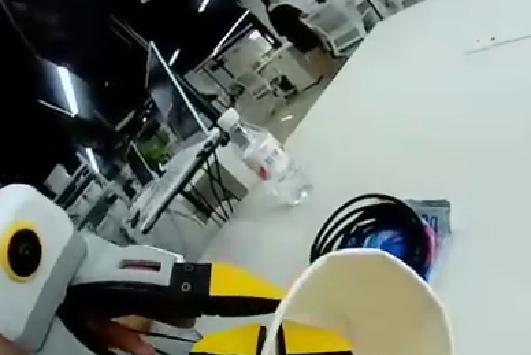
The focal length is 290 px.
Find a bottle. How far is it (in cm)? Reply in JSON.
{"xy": [263, 152], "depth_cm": 40.5}
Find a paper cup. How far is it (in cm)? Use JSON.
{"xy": [360, 294], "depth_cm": 11.7}
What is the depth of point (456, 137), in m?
0.28
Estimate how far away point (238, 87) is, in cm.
498.3
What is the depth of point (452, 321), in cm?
15.9
